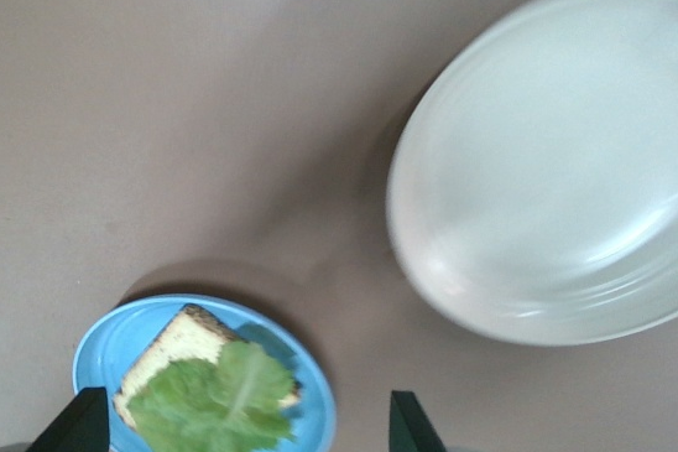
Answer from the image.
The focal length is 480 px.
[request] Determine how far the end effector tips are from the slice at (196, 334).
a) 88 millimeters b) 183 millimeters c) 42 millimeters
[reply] b)
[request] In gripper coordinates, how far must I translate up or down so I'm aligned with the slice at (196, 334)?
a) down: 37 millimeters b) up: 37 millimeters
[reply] a)
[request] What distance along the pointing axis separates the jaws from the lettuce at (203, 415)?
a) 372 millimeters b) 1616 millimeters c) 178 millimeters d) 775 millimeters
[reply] c)
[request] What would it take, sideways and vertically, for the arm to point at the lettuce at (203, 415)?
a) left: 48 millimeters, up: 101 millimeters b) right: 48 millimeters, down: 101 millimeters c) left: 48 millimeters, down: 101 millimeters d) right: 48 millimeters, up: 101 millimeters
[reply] c)
